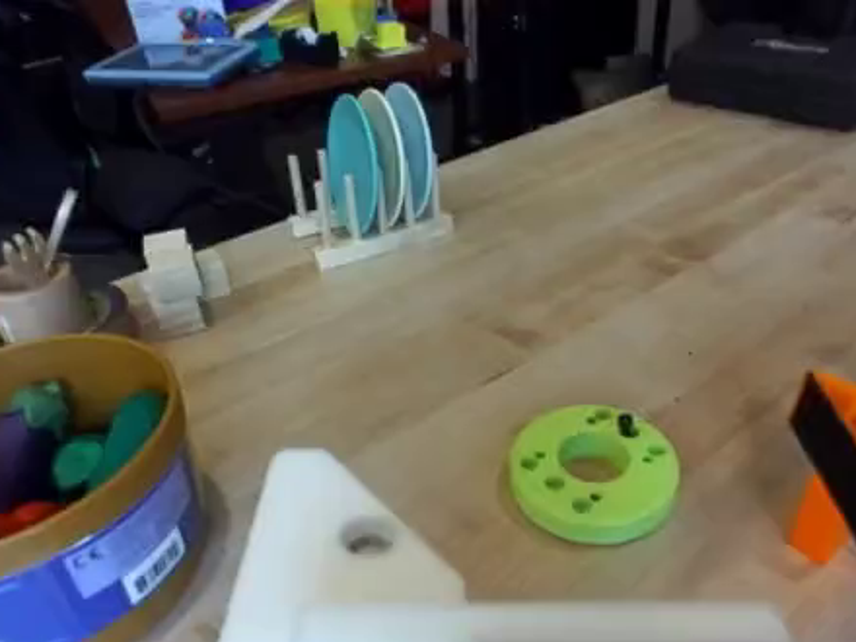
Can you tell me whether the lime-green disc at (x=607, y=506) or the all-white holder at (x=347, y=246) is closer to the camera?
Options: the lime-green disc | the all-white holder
the lime-green disc
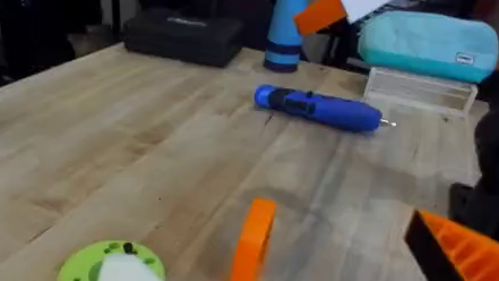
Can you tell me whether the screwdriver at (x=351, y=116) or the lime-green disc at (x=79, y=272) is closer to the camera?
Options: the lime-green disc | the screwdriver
the lime-green disc
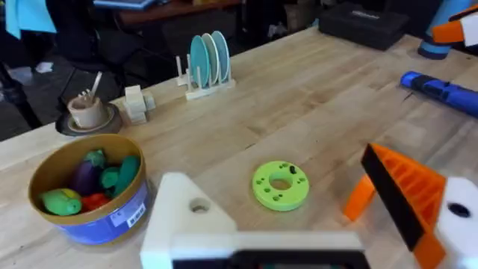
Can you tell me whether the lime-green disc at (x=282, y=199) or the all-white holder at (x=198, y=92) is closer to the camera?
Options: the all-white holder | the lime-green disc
the lime-green disc
